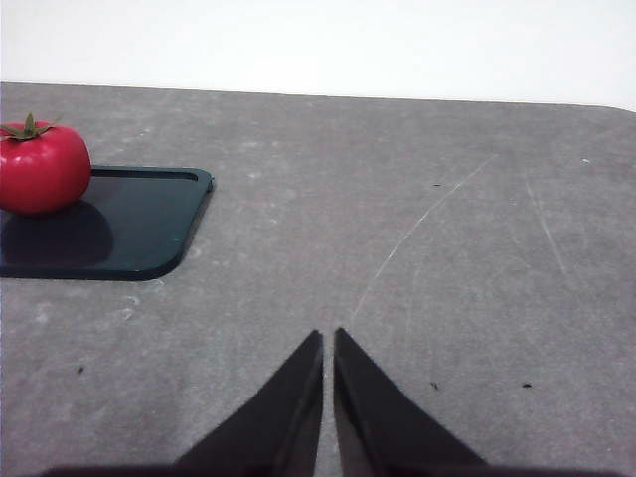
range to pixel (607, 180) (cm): 49
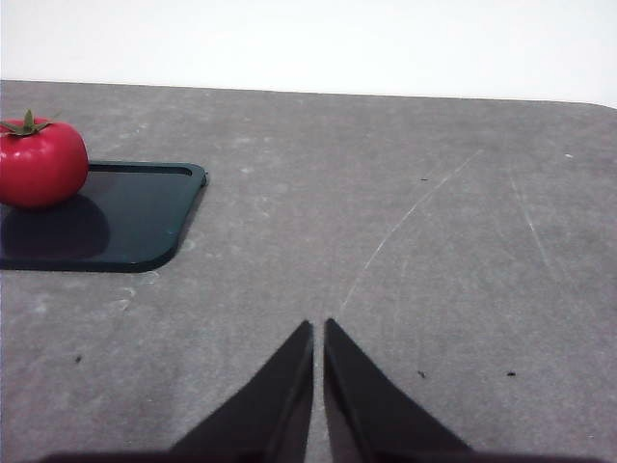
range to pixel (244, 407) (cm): 8
